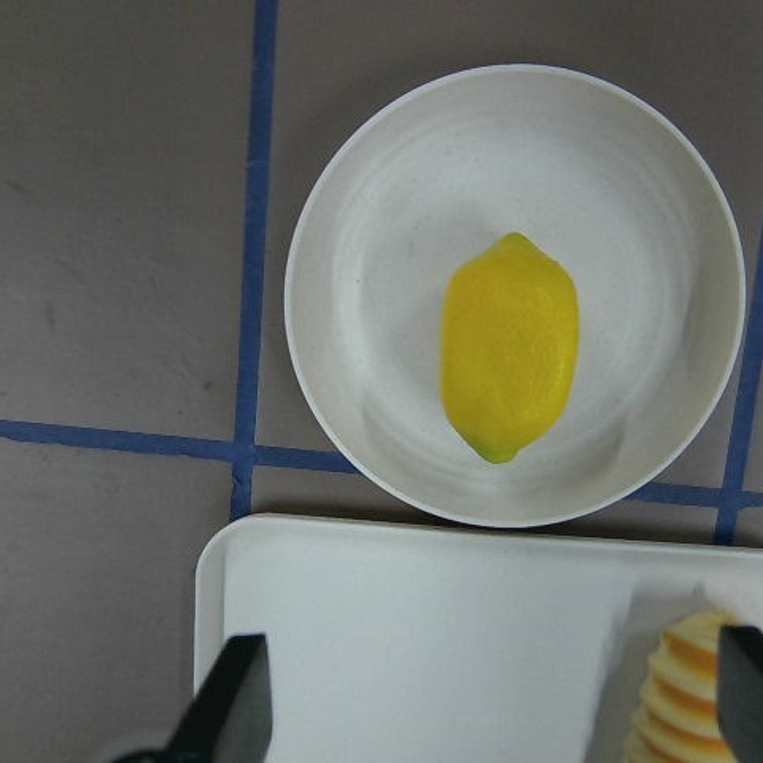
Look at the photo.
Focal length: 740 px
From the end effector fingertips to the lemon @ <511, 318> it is fifteen centimetres.
